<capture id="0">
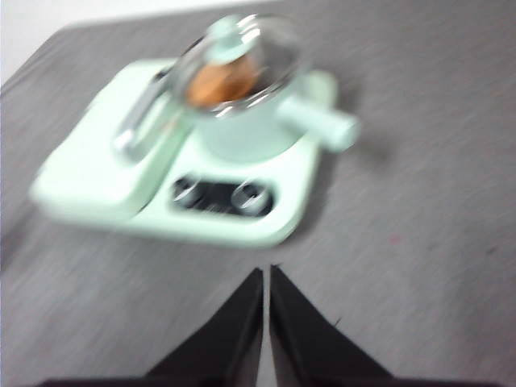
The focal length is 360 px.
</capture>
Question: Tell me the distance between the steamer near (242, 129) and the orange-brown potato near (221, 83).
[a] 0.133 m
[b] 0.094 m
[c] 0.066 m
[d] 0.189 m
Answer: c

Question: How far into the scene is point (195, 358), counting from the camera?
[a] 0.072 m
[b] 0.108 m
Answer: a

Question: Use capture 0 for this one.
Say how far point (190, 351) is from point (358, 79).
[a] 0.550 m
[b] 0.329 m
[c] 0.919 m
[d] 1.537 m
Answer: a

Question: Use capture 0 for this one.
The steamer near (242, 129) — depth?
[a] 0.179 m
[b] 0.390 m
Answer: b

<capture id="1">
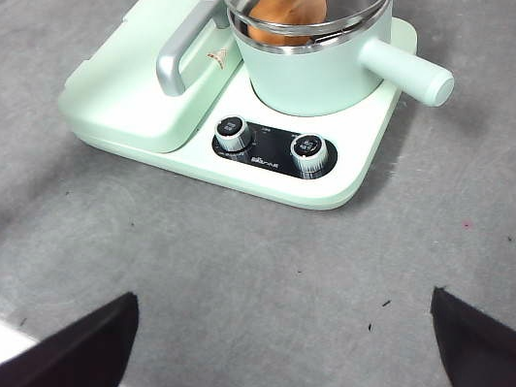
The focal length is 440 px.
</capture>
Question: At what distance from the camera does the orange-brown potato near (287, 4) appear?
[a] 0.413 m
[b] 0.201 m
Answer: a

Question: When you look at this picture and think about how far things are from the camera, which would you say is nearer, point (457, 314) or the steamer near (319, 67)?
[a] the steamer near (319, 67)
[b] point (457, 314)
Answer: b

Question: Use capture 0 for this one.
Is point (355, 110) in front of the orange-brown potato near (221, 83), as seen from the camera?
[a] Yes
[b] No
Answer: b

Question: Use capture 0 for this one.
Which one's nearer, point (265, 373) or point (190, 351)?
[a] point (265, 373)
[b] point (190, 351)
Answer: b

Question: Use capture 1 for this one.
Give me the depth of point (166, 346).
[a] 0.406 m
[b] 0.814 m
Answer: a

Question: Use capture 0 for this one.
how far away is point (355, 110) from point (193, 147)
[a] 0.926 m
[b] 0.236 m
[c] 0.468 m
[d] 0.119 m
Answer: b

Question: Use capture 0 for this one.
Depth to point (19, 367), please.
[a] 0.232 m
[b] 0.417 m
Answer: b

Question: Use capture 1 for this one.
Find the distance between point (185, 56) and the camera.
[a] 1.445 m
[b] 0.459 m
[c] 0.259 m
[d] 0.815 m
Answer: b

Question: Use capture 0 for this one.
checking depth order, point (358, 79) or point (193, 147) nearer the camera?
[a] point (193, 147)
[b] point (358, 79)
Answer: a

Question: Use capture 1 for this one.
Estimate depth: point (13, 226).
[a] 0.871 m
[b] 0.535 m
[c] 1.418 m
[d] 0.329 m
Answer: b

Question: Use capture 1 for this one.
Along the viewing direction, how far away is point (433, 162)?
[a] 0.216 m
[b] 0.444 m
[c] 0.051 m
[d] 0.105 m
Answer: b

